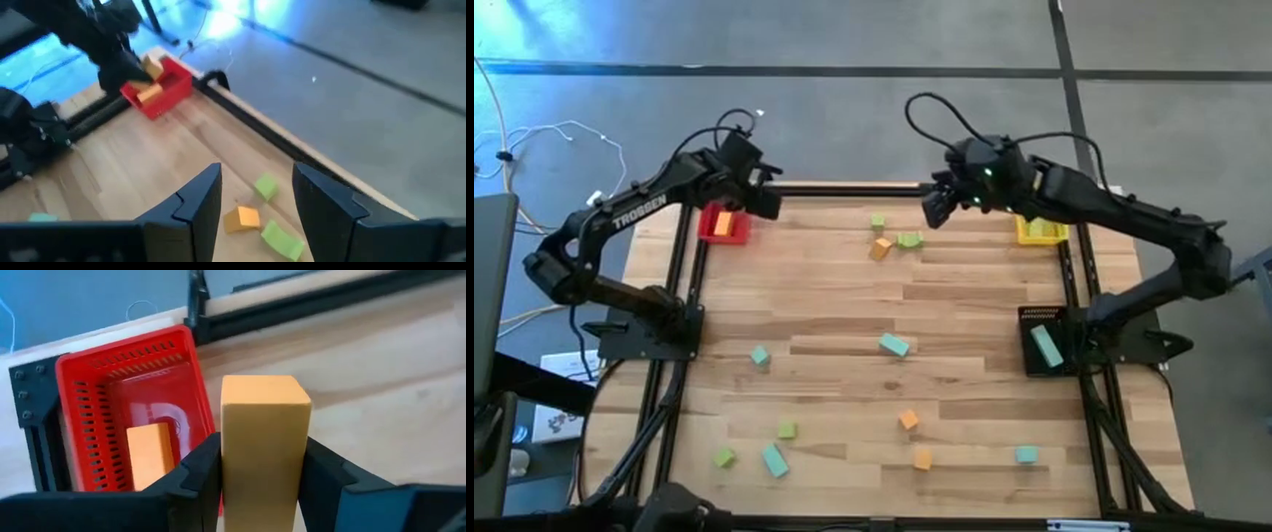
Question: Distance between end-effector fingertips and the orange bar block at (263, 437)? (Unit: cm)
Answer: About 3.2 cm

